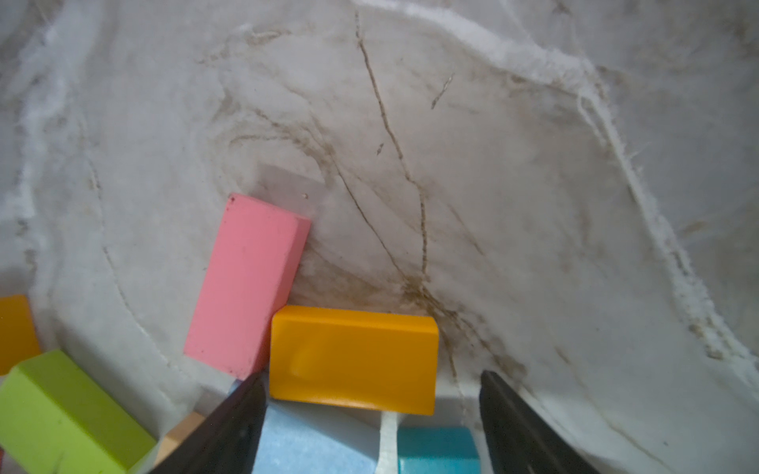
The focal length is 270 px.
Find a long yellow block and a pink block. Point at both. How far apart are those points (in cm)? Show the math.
Long yellow block: pixel (359, 359), depth ≈ 9.4 cm
Pink block: pixel (262, 234), depth ≈ 9.5 cm
Offset in the image plane ≈ 5.4 cm
Depth offset = 9.5 − 9.4 = 0.1 cm
Straight-line distance = √(offset in the image plane² + depth offset²) = √(5.4² + 0.1²) = 5.4 cm
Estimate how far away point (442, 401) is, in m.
0.107
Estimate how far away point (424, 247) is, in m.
0.105
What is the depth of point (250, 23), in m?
0.108
